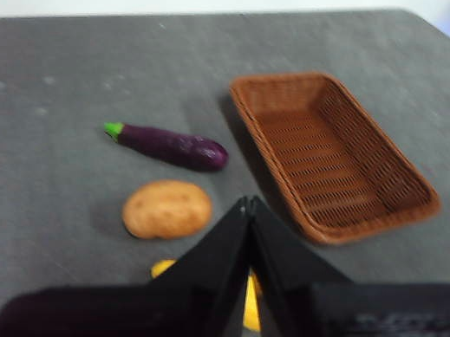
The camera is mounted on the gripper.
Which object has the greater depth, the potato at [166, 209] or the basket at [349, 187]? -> Probably the basket.
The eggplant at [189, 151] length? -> About 6.6 in, I think.
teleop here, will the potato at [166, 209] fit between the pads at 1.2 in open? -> No.
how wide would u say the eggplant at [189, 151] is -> That'd be about 1.5 in.
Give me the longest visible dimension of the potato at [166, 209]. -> I'd say 3.6 in.
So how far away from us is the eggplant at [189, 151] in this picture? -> Approximately 19.6 in.
